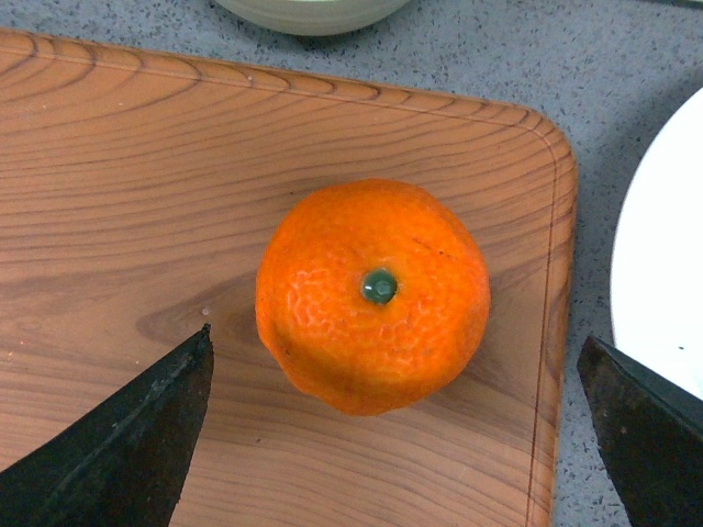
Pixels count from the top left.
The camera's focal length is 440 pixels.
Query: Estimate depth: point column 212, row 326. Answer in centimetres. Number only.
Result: 17.7
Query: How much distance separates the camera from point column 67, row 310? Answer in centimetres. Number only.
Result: 17.5
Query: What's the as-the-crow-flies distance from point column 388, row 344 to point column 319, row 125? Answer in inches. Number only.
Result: 4.6
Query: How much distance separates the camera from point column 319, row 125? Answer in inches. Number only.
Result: 7.5
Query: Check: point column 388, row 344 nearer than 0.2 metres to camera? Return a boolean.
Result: True
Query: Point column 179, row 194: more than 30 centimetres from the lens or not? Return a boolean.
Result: False
